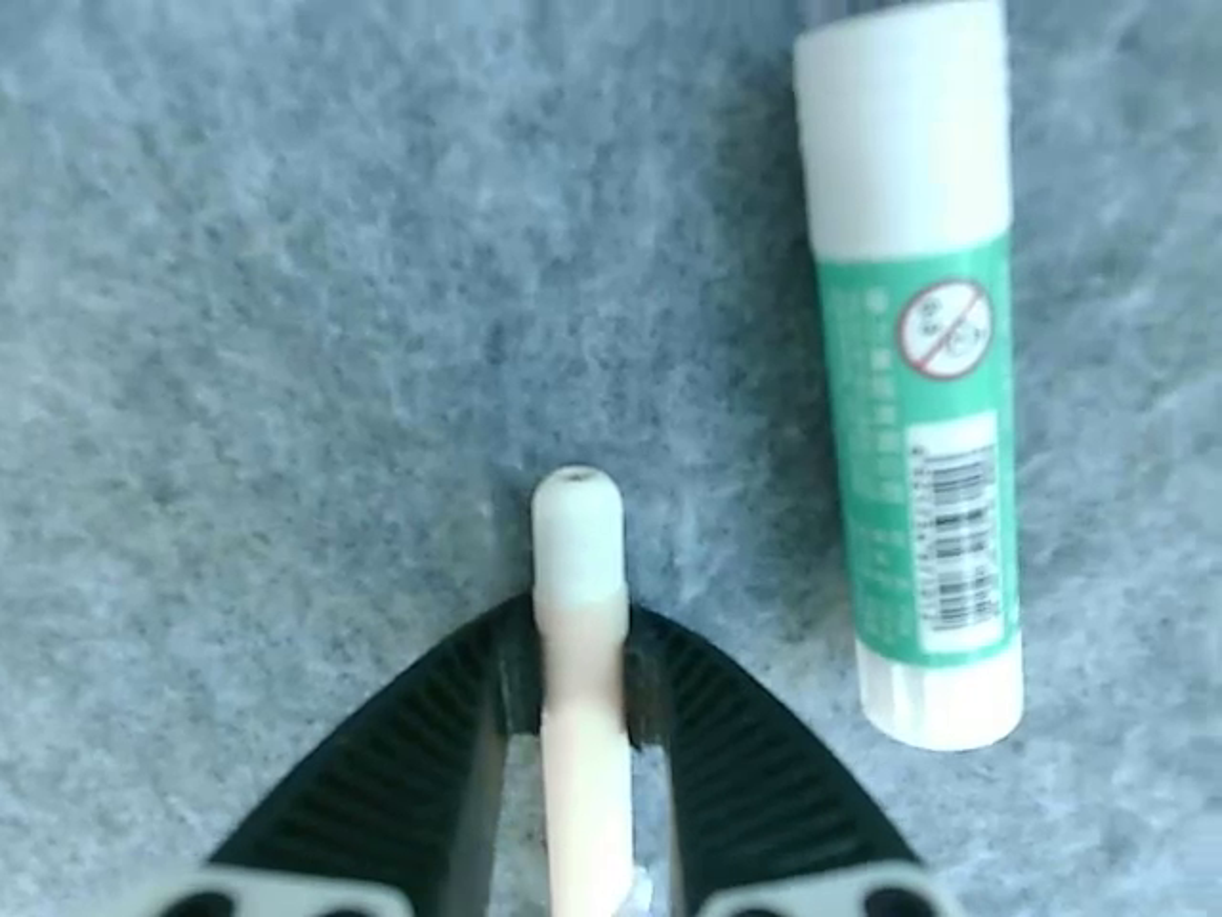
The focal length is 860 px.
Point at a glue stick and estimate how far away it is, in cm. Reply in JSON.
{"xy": [902, 81], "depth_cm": 7.7}
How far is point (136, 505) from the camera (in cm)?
11.0
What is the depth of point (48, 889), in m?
0.134
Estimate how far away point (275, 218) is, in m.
0.097
